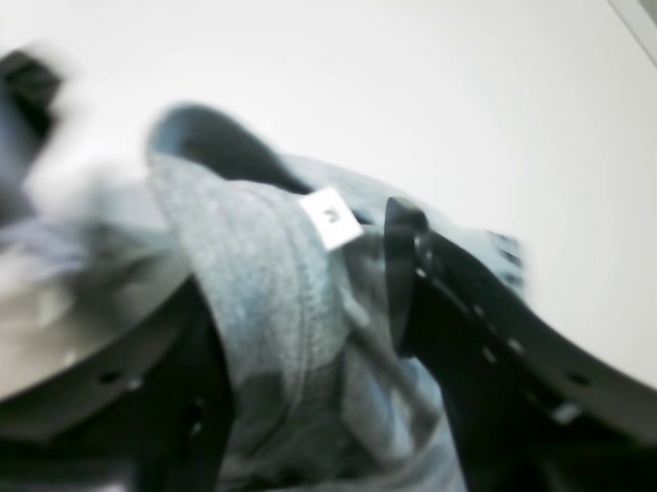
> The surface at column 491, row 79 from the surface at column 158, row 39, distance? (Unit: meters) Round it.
0.24
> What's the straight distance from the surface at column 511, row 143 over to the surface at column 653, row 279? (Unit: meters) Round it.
0.18
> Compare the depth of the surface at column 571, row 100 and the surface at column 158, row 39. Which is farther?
surface at column 571, row 100
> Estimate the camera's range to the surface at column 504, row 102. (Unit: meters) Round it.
0.29
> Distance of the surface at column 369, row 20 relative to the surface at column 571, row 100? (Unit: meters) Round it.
0.19
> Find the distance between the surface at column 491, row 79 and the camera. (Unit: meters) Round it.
0.29
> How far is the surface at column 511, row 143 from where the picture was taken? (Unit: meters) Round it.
0.29
